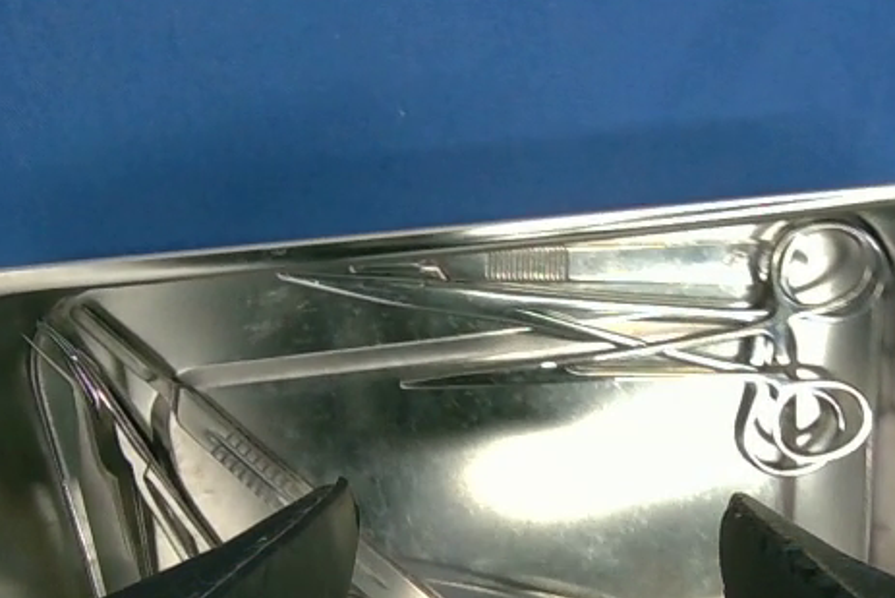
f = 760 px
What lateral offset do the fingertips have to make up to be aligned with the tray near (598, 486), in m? right by 0.017
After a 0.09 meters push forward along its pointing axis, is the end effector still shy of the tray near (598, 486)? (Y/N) N
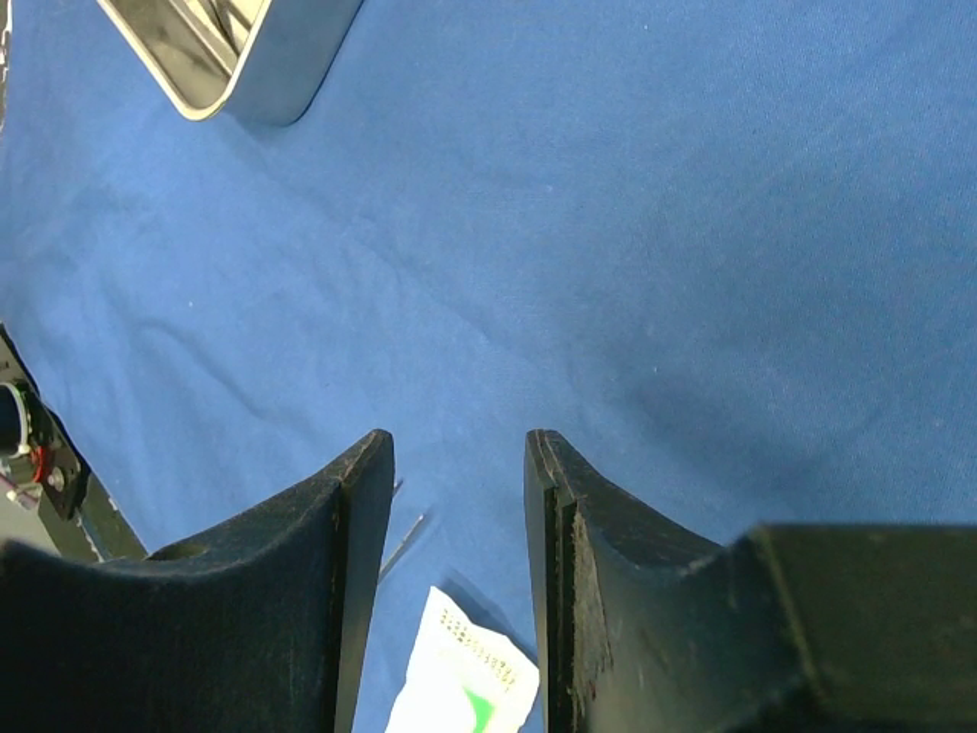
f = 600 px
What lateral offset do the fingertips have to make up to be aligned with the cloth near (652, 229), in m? right by 0.064
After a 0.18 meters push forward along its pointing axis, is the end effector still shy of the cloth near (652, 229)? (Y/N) N
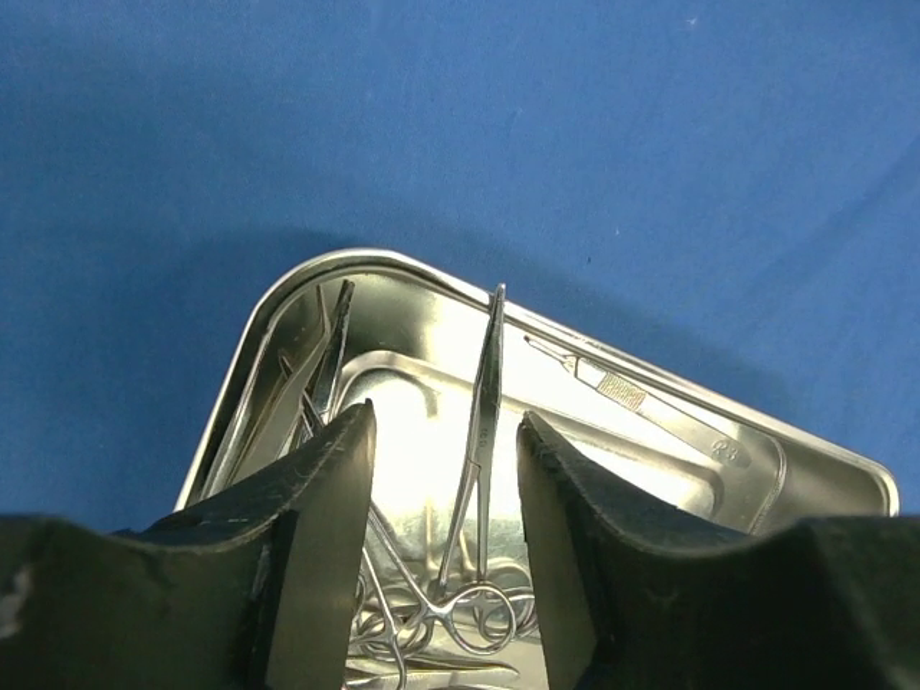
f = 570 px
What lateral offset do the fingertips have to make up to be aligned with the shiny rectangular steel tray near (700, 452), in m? right by 0.104
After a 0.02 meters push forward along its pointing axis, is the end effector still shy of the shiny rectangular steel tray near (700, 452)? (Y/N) Y
